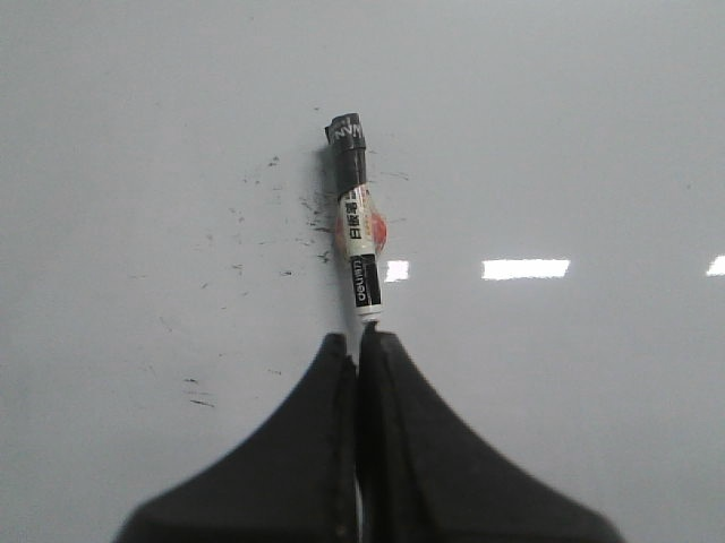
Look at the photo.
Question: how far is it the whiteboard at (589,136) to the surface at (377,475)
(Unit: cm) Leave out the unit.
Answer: 30

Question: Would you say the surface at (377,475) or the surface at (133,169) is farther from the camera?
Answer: surface at (133,169)

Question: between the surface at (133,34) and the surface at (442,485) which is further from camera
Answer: surface at (133,34)

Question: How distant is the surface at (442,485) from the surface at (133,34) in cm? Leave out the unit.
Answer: 35

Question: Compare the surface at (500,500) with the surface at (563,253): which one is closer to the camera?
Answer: surface at (500,500)

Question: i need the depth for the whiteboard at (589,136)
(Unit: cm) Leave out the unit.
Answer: 34

